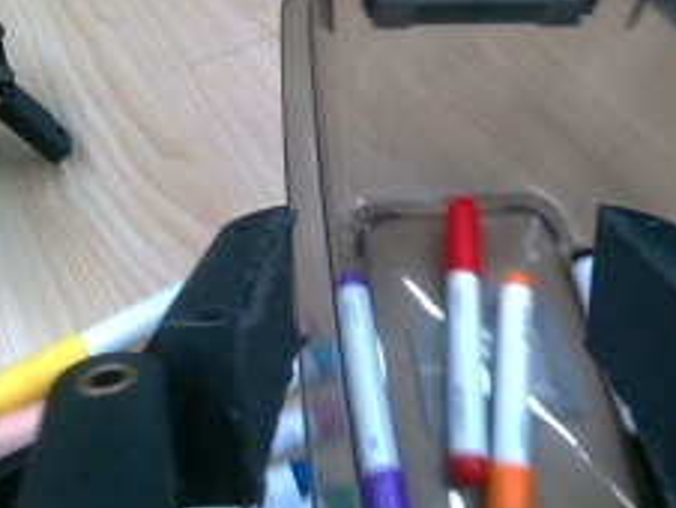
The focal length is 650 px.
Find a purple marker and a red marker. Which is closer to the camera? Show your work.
Purple marker: pixel (387, 503), depth ≈ 23.1 cm
Red marker: pixel (465, 398), depth ≈ 26.5 cm
Depths: 23.1 < 26.5
Answer: purple marker
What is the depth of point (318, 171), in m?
0.18
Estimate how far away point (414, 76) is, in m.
0.29
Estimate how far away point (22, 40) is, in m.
0.39
